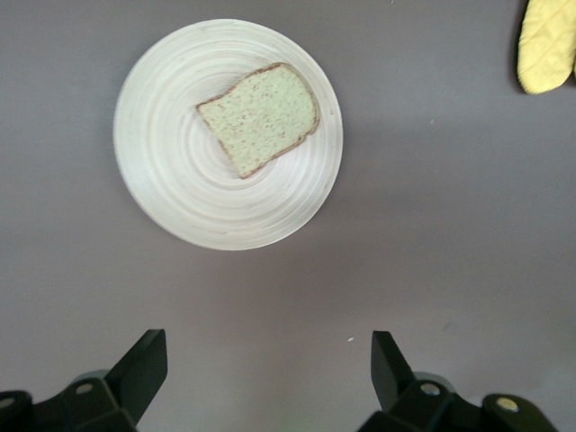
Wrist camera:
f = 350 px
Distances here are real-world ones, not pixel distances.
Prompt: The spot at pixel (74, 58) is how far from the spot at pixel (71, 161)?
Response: The distance is about 13.4 cm.

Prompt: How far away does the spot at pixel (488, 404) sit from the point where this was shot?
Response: About 9.7 cm from the camera.

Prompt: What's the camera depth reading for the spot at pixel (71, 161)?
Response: The camera is 47.8 cm from the spot at pixel (71, 161).

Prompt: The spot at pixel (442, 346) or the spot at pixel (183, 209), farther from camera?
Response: The spot at pixel (442, 346) is further.

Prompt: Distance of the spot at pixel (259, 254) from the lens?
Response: It's about 55.8 cm away.

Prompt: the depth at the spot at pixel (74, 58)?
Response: 44.5 cm from the camera.

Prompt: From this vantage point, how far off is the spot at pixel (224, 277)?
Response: It's about 55.9 cm away.

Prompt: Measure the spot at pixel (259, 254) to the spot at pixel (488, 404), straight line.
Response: It comes to 47.3 cm.

